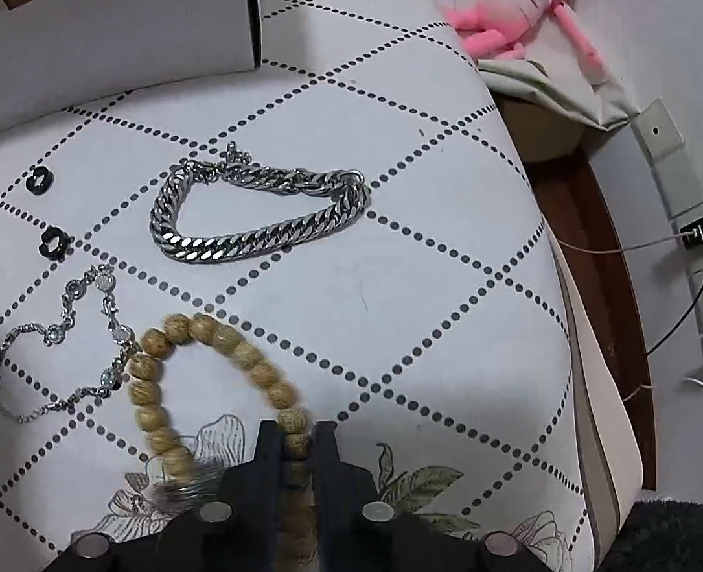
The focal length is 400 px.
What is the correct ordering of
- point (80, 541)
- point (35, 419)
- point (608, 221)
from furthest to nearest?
point (608, 221) → point (35, 419) → point (80, 541)

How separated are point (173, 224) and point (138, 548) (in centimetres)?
11.1

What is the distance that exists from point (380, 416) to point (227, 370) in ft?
0.176

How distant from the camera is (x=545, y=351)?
0.143 meters

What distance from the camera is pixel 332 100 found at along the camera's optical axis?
0.162 metres

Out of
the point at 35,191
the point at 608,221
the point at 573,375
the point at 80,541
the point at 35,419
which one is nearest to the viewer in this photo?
the point at 80,541

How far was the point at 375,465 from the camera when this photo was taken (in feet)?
0.407

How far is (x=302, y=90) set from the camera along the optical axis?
16.2 cm

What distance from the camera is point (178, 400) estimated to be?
0.397ft

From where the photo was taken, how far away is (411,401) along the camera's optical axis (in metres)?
0.131

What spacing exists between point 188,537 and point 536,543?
13.2 cm

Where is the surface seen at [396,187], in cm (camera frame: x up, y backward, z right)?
(3.9, -15.3, 1.8)

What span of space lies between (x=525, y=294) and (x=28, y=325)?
0.197 m

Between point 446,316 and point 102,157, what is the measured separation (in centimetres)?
15.5

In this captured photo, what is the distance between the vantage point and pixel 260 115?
0.156 meters

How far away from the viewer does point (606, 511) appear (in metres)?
0.141

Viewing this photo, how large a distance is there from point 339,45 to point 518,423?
0.186 metres

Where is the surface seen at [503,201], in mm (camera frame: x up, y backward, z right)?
(36, -158, 64)

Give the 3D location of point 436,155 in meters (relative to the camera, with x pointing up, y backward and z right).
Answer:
(0.055, -0.160, 0.037)

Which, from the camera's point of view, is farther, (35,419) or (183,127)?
(183,127)

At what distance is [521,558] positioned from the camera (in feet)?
0.198

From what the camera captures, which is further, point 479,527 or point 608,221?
point 608,221

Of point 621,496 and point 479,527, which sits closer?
point 479,527
